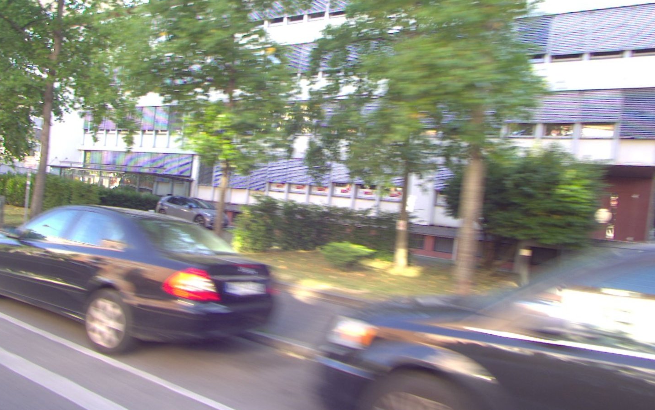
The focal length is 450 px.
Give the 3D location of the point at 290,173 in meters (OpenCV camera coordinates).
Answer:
(-2.27, -1.76, 26.74)

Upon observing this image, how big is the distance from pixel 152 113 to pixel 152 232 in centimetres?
3071

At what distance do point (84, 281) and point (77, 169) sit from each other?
31.4 metres

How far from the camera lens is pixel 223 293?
14.7 ft

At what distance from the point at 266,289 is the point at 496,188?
11447 mm

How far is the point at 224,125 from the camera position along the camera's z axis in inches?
403

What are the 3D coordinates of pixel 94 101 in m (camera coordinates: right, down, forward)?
(-7.46, -3.18, 13.99)

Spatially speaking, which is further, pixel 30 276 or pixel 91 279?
pixel 30 276

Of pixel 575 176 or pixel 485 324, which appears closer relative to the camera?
pixel 485 324

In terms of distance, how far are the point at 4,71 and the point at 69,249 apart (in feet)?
49.4

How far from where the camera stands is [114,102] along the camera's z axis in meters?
14.6

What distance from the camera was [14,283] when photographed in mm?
5125

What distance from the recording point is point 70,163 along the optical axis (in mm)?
32731

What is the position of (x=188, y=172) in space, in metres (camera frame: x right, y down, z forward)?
(-9.69, -2.14, 30.59)

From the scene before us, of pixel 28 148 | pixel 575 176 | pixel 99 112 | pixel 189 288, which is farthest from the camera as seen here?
pixel 28 148

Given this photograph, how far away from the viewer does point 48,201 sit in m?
18.5

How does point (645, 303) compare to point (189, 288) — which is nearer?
point (645, 303)

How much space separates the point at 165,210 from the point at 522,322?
23.6 metres

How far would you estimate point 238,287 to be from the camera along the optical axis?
4620 millimetres

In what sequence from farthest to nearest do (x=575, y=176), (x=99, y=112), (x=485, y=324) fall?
(x=99, y=112), (x=575, y=176), (x=485, y=324)

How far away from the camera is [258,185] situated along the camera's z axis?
2774cm

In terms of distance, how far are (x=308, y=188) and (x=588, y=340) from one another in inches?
942

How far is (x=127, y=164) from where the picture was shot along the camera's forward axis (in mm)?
33543
